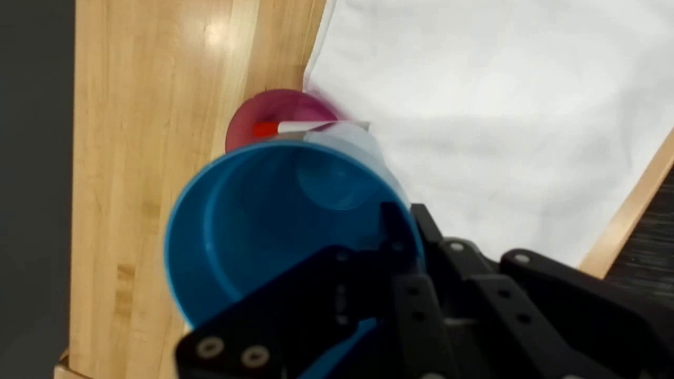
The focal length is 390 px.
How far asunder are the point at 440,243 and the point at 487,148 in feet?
0.845

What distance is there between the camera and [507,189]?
0.367 m

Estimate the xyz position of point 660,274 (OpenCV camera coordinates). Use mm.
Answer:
(1138, 301, 1364)

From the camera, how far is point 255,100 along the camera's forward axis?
0.357 m

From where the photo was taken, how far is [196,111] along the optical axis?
1.337 ft

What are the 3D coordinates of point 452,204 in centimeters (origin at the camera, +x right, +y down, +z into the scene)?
(11.4, 1.5, 38.1)

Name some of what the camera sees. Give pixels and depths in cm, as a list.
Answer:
- blue cup (253, 210): 20.6 cm

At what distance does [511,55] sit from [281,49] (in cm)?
20.7

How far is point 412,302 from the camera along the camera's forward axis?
0.091m

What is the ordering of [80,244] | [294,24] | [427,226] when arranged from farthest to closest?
[80,244] > [294,24] > [427,226]

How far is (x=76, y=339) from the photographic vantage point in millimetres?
548

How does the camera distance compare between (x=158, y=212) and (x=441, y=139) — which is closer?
(x=441, y=139)

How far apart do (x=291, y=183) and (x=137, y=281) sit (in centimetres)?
36.0

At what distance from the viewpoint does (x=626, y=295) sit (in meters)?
0.104

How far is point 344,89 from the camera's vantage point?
36.8 centimetres

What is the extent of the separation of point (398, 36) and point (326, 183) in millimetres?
174

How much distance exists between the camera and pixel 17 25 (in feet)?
1.552

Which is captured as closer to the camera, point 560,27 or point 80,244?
point 560,27
